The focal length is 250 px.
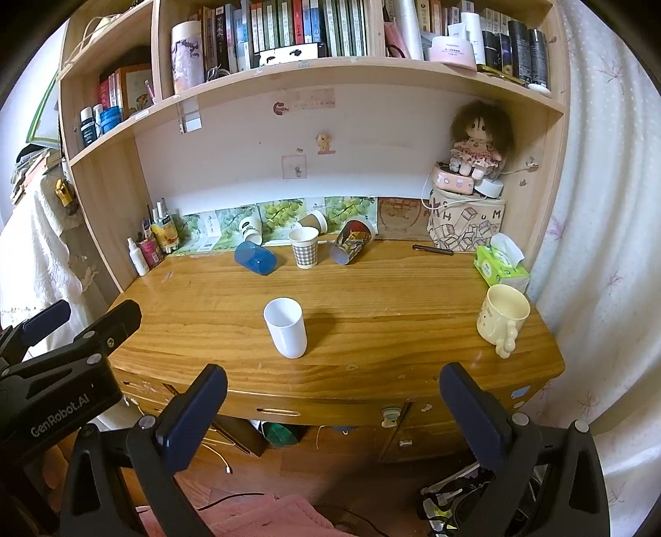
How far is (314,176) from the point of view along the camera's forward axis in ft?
2.17

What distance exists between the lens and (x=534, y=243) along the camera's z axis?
1.452 ft

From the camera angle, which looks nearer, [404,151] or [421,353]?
[421,353]

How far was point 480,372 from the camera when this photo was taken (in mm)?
360

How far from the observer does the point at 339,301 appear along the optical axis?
516 millimetres

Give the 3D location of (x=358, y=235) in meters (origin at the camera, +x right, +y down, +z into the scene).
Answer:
(0.058, -0.135, 0.598)

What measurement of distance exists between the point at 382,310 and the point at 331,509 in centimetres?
80.6

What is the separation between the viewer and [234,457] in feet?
2.78

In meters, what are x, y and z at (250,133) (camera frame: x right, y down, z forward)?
(-0.231, -0.437, 0.577)

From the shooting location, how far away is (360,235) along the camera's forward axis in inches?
23.60

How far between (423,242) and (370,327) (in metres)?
0.35

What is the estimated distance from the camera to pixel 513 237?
0.53 meters

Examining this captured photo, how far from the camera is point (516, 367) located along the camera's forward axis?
356mm

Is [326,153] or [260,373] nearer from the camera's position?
[260,373]

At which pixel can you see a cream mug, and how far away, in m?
(503,318), 0.351 m

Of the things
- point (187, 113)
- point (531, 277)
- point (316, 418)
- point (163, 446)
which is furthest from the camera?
point (187, 113)

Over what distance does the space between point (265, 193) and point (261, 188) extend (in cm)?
1.9

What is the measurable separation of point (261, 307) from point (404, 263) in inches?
13.70
